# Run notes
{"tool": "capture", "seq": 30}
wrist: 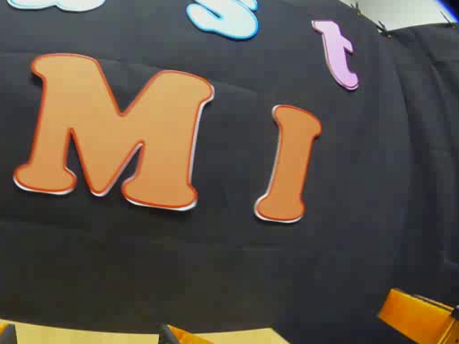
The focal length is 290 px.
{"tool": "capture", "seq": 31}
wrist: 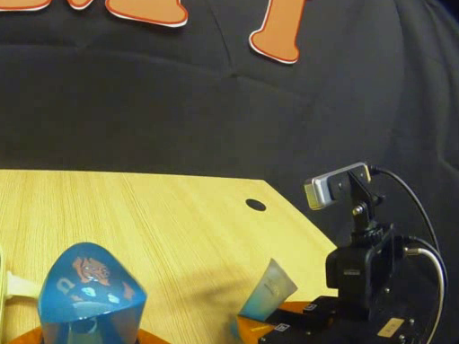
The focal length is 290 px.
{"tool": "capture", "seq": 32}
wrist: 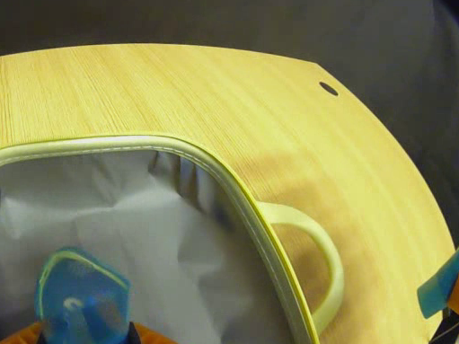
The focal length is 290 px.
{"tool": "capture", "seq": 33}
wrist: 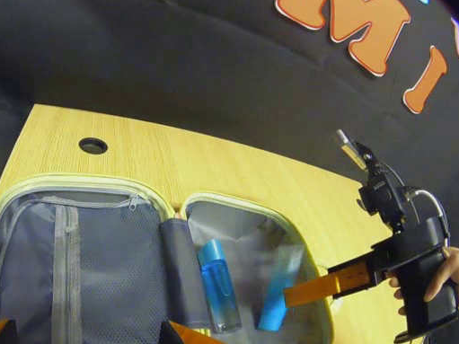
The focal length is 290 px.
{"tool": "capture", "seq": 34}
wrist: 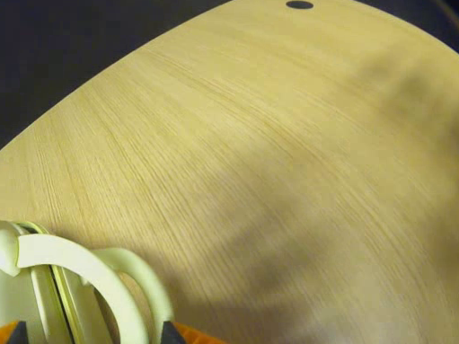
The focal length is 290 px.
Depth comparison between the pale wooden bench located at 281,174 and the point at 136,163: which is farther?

the point at 136,163

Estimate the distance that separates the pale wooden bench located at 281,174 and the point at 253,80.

approx. 14.1 cm

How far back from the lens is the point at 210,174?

approx. 30.4 cm

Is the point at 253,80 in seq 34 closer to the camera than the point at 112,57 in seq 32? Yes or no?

yes

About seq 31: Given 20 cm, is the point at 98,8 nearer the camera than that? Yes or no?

no

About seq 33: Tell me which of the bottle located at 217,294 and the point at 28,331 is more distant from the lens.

the bottle located at 217,294

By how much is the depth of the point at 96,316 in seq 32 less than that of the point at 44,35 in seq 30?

34.8 cm

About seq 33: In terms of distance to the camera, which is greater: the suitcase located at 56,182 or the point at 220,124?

the point at 220,124

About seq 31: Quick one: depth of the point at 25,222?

approx. 37.6 cm

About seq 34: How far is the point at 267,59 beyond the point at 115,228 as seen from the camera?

approx. 6.1 cm

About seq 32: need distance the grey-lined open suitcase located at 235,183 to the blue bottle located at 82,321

approx. 15.5 cm

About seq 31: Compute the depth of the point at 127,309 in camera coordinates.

approx. 8.2 cm

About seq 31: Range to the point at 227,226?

approx. 57.4 cm

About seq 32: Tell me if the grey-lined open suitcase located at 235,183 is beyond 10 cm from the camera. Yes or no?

yes

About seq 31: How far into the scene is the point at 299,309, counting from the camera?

approx. 25.5 cm

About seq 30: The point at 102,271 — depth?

approx. 54.0 cm

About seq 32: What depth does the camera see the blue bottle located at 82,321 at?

approx. 10.5 cm

